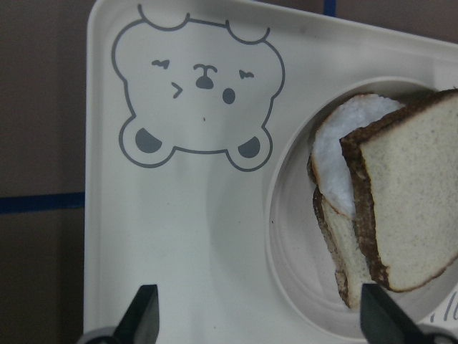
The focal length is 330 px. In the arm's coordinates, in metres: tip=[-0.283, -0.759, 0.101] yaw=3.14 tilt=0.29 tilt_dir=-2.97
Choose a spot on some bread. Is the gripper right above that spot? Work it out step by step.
Bread: pixel (401, 158)
Spot straight below the gripper: (217, 248)
Gap right in the image ≈ 0.107 m
Gap up in the image ≈ 0.061 m
Image right, in the arm's axes = (cos(yaw), sin(yaw)) = (cos(3.14), sin(3.14)) = (-1.000, 0.002)
Image up, in the arm's axes = (-sin(yaw), cos(yaw)) = (-0.002, -1.000)
Move = gap right × image right + gap up × image up = 0.107 × (-1.000, 0.002) + 0.061 × (-0.002, -1.000) = (-0.107, -0.061) m
New position = tip + move = (-0.283, -0.759) + (-0.107, -0.061) = (-0.390, -0.820) m
Distance to move = √((-0.107)² + (-0.061)²) = 0.123 m
Lined up (within 0.02 m)? 0.123 ≥ 0.02, so no
